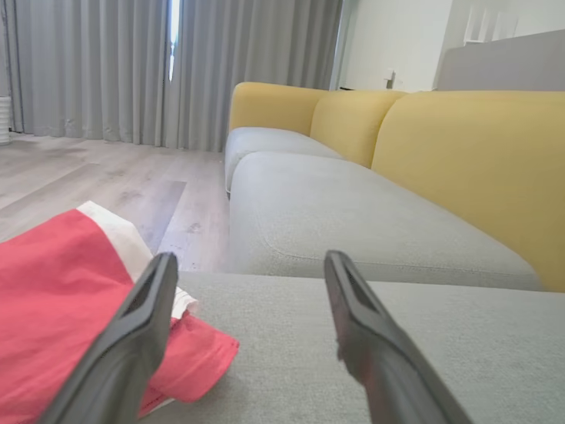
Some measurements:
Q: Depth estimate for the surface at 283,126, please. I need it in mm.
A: The camera is 2755 mm from the surface at 283,126.
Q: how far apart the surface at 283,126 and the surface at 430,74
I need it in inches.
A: I get 44.1 in.
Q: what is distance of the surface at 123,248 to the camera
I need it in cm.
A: Depth: 24.3 cm.
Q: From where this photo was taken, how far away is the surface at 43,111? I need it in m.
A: It's roughly 3.243 m from the lens.
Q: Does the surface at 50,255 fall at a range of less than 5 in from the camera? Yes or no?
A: no
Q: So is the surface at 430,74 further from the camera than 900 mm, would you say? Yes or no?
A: yes
